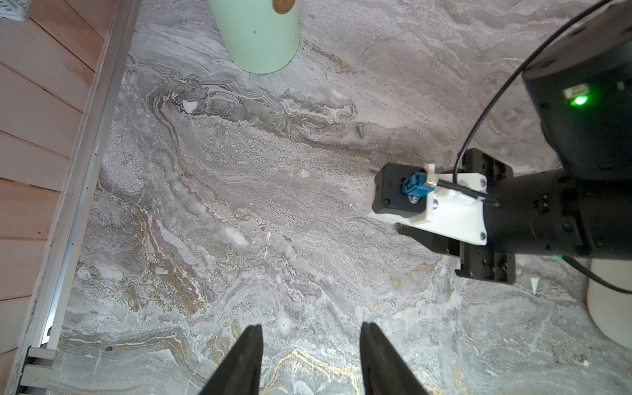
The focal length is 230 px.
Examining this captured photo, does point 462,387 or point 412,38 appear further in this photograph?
point 412,38

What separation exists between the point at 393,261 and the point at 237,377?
0.800 ft

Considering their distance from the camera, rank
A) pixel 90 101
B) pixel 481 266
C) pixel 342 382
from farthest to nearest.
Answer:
pixel 90 101
pixel 342 382
pixel 481 266

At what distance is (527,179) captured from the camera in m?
0.166

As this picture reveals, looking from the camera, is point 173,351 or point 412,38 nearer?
point 173,351

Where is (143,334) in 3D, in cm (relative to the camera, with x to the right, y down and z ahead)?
(-19.9, 14.8, 25.7)

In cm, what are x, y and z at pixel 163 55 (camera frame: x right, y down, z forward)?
(-21.4, -18.7, 32.1)

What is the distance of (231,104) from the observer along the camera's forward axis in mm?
310

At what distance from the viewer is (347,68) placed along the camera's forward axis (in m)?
0.323

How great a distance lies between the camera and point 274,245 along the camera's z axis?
278mm

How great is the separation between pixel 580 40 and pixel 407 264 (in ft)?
0.726

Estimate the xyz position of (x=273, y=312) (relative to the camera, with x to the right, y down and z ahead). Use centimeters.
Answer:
(-5.0, 12.6, 26.4)

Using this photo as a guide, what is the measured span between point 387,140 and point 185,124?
268mm

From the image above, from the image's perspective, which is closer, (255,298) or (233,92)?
(255,298)

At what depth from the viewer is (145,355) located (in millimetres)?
253

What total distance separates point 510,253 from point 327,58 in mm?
298

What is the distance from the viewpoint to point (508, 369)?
259mm

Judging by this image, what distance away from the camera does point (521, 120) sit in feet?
1.030

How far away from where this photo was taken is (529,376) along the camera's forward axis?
0.849ft

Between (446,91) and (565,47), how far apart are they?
0.734 ft

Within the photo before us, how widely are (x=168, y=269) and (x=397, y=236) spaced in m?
0.279

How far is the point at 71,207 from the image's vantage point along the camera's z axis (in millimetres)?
288

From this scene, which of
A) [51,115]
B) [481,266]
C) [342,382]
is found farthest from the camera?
[51,115]
